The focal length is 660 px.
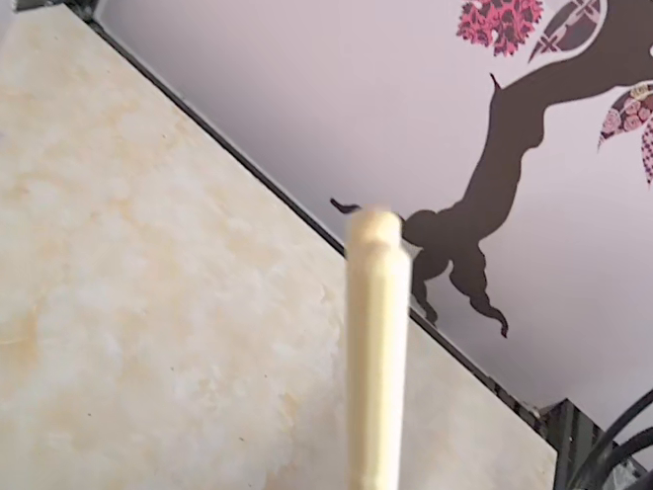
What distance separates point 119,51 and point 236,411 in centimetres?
43.9

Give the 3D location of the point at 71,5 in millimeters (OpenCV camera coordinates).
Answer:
(-296, -262, 784)

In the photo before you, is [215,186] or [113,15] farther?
[113,15]

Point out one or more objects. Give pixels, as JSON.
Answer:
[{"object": "sticks", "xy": [374, 415]}]

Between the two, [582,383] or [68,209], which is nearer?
[68,209]

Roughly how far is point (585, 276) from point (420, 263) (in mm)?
186

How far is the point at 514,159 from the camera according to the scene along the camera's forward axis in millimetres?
695

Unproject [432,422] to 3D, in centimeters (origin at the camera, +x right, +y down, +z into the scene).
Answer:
(10.2, 15.8, 63.2)

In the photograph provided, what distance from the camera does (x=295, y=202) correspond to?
2.705 feet

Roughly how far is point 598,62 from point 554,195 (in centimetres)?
13.3

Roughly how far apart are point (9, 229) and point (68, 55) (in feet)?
0.818

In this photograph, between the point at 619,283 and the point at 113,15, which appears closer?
the point at 619,283

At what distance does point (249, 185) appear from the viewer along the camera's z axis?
2.351 ft

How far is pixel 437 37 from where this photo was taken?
67.8 cm

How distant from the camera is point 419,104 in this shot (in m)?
0.713

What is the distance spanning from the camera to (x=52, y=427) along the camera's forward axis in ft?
1.408

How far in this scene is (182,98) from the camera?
83.1cm

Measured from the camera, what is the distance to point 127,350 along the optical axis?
49.8cm
